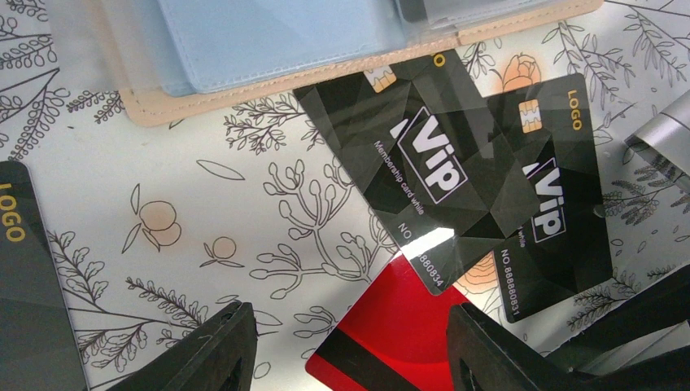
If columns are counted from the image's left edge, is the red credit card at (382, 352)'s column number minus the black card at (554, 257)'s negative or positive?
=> negative
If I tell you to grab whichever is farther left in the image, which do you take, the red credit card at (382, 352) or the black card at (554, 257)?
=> the red credit card
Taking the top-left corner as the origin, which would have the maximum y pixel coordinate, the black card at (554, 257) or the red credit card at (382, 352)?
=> the red credit card
